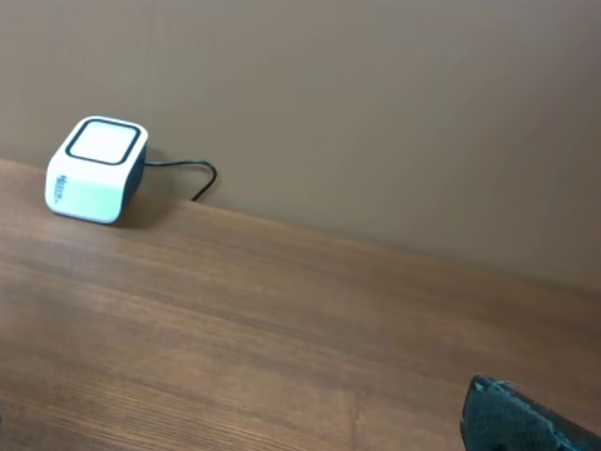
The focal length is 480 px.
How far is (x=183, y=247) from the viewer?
0.52 meters

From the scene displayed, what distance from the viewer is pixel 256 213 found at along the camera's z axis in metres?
0.66

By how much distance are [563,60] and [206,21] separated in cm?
40.5

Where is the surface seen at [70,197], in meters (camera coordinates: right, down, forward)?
(-0.255, -0.031, 0.506)

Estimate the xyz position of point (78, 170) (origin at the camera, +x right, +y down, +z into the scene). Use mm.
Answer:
(-243, -60, 498)

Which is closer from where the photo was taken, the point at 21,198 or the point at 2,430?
the point at 2,430

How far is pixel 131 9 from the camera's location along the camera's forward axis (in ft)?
1.82

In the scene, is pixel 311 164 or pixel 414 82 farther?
pixel 311 164

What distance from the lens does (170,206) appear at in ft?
1.99

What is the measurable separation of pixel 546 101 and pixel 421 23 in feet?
0.56

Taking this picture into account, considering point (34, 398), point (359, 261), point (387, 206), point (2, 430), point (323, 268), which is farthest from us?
point (387, 206)

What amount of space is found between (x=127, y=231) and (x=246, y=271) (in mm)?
143

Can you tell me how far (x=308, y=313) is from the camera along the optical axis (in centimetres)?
47.0

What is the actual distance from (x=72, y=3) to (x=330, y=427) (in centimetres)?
55.1

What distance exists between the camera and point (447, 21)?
1.840 feet

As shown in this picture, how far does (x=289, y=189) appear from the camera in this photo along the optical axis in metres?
0.65

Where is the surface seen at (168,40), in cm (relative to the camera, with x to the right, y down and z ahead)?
(-16.1, -22.6, 57.0)

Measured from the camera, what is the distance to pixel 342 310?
48.8 centimetres

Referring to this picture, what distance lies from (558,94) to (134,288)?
0.52 m

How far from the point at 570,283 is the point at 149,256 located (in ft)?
1.81

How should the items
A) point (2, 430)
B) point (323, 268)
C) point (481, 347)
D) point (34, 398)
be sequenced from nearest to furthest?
point (2, 430) < point (34, 398) < point (481, 347) < point (323, 268)

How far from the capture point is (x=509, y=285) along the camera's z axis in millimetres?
638

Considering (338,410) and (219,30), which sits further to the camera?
(219,30)
